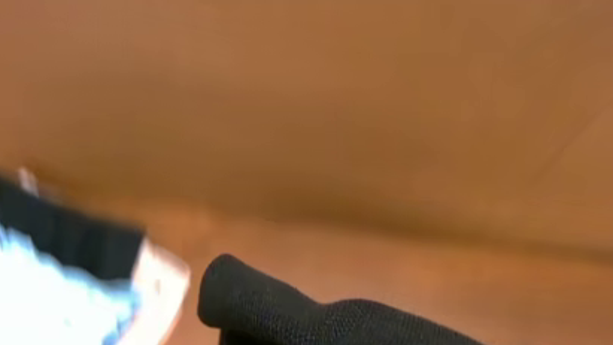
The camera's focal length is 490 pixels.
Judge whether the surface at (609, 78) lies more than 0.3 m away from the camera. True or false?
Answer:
true
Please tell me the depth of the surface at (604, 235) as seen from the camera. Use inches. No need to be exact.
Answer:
The camera sees the surface at (604, 235) at a depth of 28 in.
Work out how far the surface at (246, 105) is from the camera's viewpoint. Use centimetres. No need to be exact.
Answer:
In camera coordinates, the surface at (246, 105) has a depth of 53 cm.
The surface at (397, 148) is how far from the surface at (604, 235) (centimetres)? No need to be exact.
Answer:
In the real scene, the surface at (604, 235) and the surface at (397, 148) are separated by 39 cm, point to point.
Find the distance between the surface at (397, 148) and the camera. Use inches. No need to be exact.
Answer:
The surface at (397, 148) sits 23 in from the camera.
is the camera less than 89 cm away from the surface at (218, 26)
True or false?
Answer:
true
